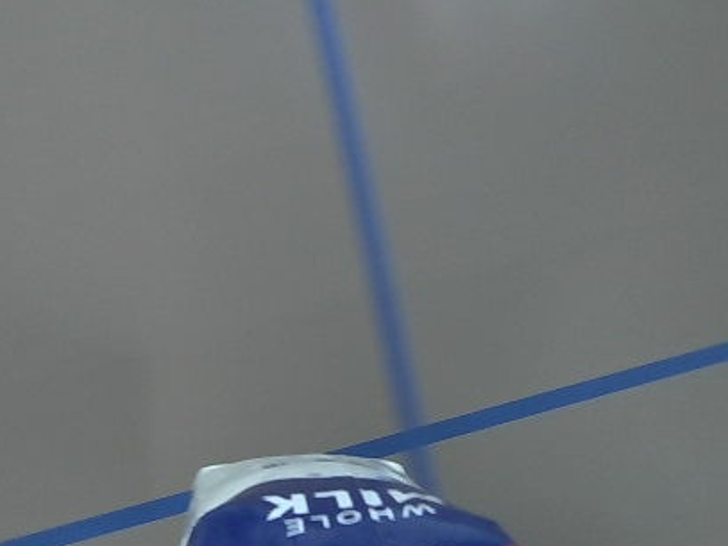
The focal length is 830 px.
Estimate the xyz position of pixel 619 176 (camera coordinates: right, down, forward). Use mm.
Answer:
(140, -53, 472)

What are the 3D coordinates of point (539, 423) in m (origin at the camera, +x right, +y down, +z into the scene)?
(0.094, 0.081, 0.447)

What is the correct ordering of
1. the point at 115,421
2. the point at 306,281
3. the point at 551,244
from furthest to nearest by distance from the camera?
the point at 551,244 → the point at 306,281 → the point at 115,421

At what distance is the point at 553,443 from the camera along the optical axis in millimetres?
448

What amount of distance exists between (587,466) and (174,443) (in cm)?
22.1

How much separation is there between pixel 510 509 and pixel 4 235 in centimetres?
29.6

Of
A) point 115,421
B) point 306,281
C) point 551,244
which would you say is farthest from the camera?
point 551,244

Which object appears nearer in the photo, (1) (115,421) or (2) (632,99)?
(1) (115,421)

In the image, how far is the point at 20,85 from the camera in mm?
413

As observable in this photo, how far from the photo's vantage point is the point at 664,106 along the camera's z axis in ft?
1.58

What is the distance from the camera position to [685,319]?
471 millimetres

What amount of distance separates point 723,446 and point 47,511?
1.190 feet

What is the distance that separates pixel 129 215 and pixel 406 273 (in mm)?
146

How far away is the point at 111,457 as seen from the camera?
1.323 ft

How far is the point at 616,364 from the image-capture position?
461mm

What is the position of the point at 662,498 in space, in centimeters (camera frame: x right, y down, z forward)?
(16.3, 12.3, 45.8)

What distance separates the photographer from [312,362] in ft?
1.40

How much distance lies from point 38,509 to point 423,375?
0.21m

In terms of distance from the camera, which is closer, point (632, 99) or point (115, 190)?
point (115, 190)

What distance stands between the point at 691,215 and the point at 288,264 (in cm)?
22.7

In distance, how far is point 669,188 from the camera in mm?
477

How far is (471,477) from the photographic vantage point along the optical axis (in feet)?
1.44

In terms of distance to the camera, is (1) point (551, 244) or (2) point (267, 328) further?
(1) point (551, 244)
